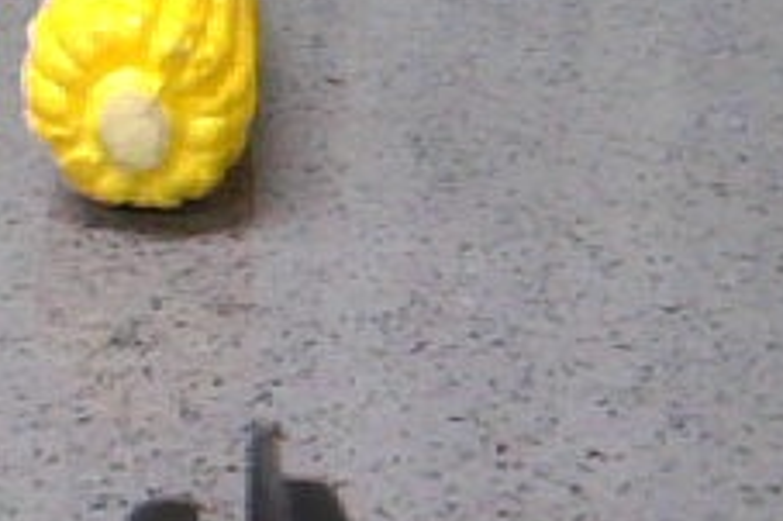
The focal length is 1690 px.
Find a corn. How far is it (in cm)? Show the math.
Position in the image: (136, 77)
Edge pixels: (29, 32), (256, 32)
Size in the image = 256 - 29 = 227 px
Real size: about 4.9 cm
Depth = focal length * real size / size in the image = 1690 * 4.9 / 227 = 36.5 cm
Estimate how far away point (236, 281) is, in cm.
33.4
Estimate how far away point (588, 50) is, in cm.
44.9
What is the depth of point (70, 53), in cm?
33.7
